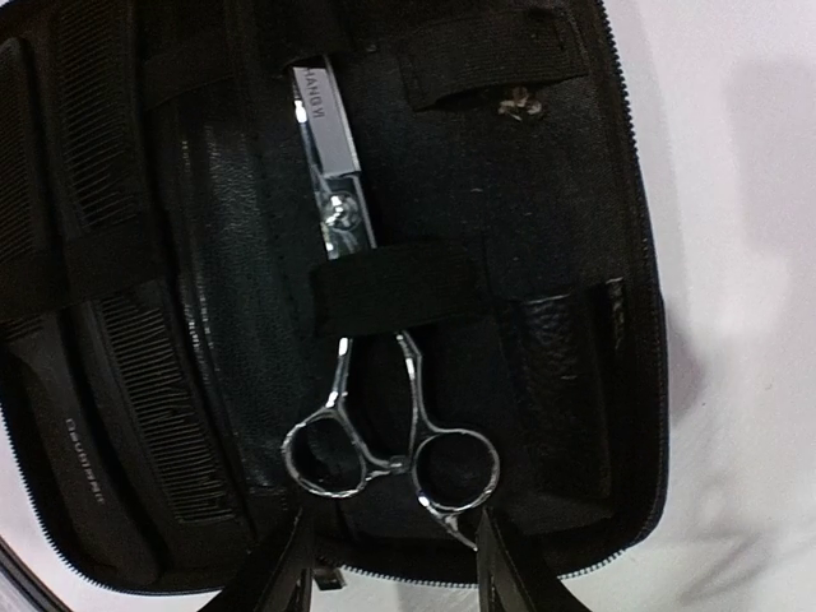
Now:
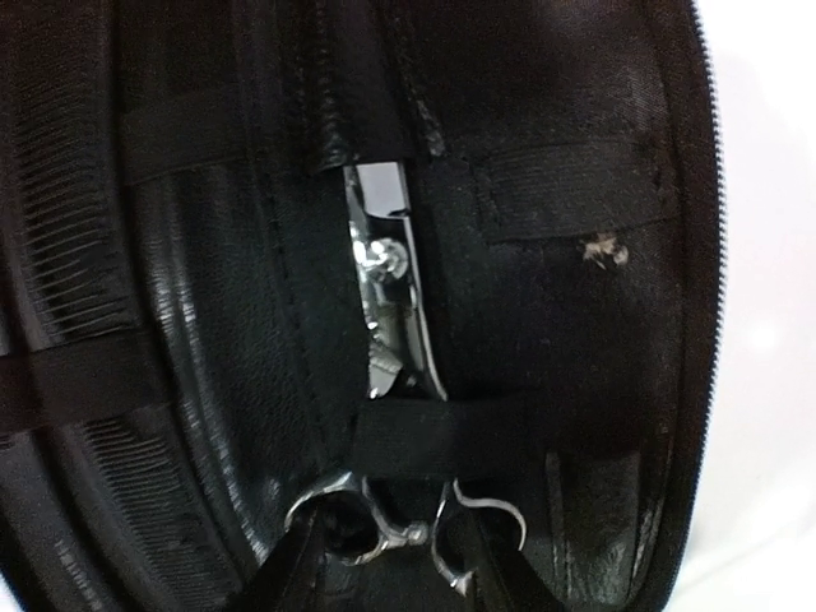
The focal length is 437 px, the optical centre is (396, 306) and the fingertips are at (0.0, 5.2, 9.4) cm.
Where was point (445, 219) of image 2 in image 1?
[378, 98]
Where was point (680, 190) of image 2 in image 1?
[582, 49]
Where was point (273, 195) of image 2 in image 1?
[251, 99]
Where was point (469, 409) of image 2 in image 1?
[411, 252]
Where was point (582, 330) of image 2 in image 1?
[510, 178]
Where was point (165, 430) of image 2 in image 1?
[163, 301]
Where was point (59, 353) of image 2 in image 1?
[84, 242]
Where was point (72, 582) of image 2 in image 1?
[77, 459]
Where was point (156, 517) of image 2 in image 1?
[152, 386]
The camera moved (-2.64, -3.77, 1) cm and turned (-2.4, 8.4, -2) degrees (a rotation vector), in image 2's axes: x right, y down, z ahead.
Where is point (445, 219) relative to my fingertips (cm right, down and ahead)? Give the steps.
Same point in image 1: (378, 98)
Lens distortion: too large to triangulate
Depth ≈ 8.3 cm
Right of the camera = (x - centre x) · depth / focal length = (445 - 396) · 8.3 / 437 = 0.9 cm
Down from the camera = (y - centre y) · depth / focal length = (219 - 306) · 8.3 / 437 = -1.7 cm
From the fingertips = (right, down, depth) - fingertips = (0.9, -1.7, 8.3) - (0.0, 5.2, 9.4) = (0.9, -6.9, -1.1) cm
If I closed now, would that point be between the fingertips? no
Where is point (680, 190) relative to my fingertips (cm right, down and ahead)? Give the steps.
Same point in image 1: (582, 49)
Lens distortion: significant, but it mostly cancels in the depth
Corrected for the turn = (582, 49) rotated by (2.4, -8.4, 2) degrees = (523, 43)
Shift in x = 523 - 680 = -157 px
Pixels from centre = 523 - 396 = 127 px
Depth = (focal length · move right - pixels from centre · move ahead) / shift = (437 · (-2.64) - 127 · 1) / (-157) = (-1153.68 - 127) / (-157) = -1280.68 / (-157) = 8.2 cm
Right of the camera ≈ 6.4 cm
Down from the camera ≈ -2.6 cm
From the fingertips = (right, down, depth) - fingertips = (6.4, -2.6, 8.2) - (0.0, 5.2, 9.4) = (6.4, -7.8, -1.2) cm
If I closed now, would that point be between the fingertips? no
